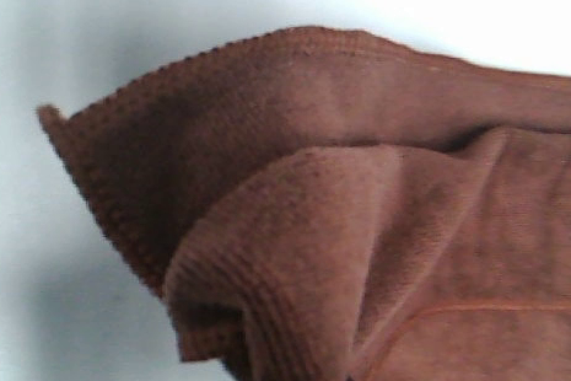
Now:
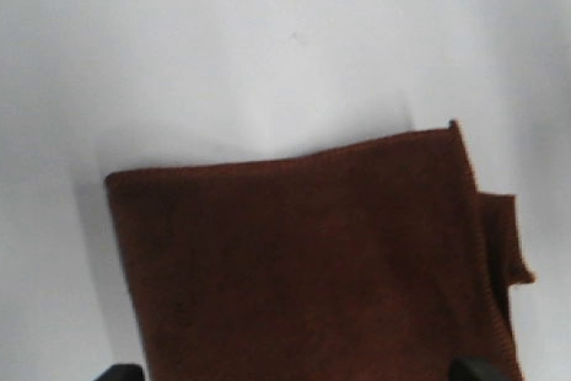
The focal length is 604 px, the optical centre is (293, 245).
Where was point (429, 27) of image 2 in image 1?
out of view
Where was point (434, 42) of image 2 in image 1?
out of view
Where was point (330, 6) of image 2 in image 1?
out of view
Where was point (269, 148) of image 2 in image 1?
out of view
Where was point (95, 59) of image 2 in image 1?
out of view
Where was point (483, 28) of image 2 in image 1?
out of view
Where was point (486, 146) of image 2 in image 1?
out of view
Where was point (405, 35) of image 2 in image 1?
out of view
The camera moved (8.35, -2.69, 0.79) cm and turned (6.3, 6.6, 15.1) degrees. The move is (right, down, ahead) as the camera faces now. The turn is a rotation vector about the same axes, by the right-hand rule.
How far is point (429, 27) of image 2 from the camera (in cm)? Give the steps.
Match in image 1: out of view, so can't triangulate
Depth ≈ 29.2 cm
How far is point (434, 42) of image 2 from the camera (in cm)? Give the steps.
Match in image 1: out of view, so can't triangulate
Depth ≈ 29.3 cm
